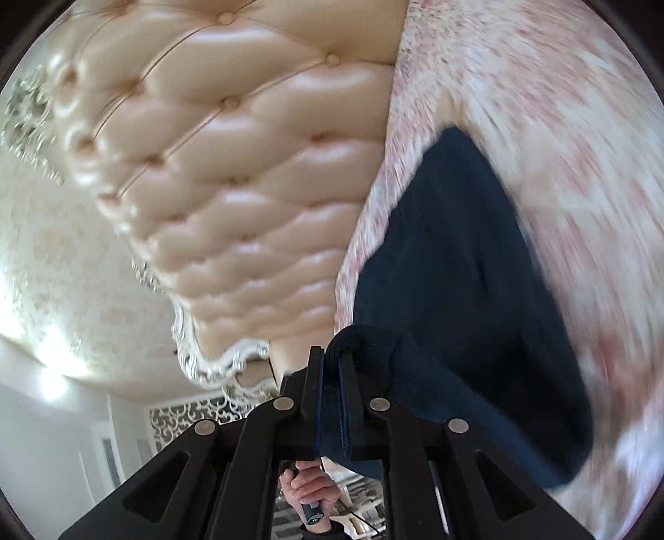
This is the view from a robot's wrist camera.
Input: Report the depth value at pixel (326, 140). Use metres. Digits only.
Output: 0.331
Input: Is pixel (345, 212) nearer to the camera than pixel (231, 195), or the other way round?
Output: pixel (231, 195)
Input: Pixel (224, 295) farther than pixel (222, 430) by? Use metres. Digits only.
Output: 0.562
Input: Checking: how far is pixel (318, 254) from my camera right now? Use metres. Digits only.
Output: 0.558
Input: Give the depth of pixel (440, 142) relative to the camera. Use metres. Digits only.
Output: 0.198
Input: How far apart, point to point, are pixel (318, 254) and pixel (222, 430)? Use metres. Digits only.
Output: 0.502
